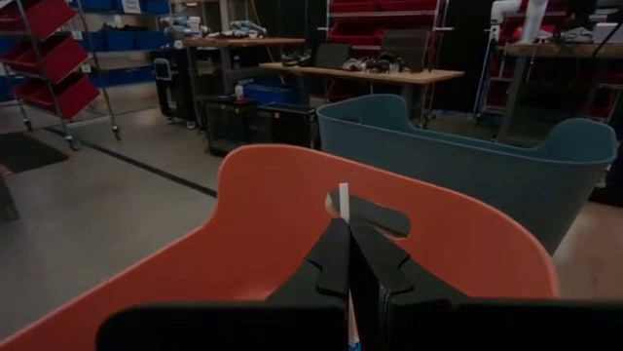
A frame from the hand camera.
Please compare the orange bin located at (291, 224) and the spot at (164, 24) and say which is nearer to the camera. Use a full sentence. Comparing how far the orange bin located at (291, 224) and the spot at (164, 24) are from the camera, the nearer is the orange bin located at (291, 224).
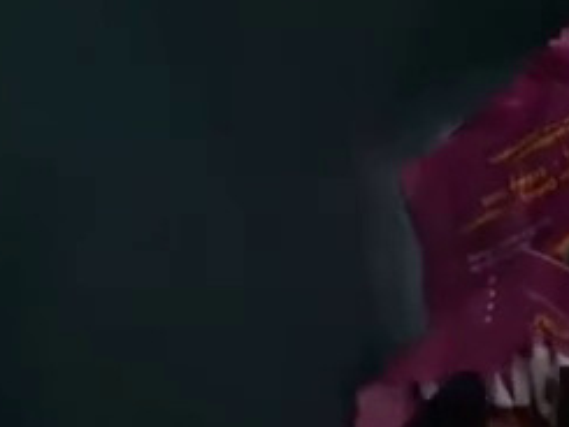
Please compare the spot at (47, 147) and the spot at (233, 112) and say which is nearer to the camera. Use a full sentence. Comparing how far the spot at (47, 147) and the spot at (233, 112) are from the camera, the nearer is the spot at (47, 147).
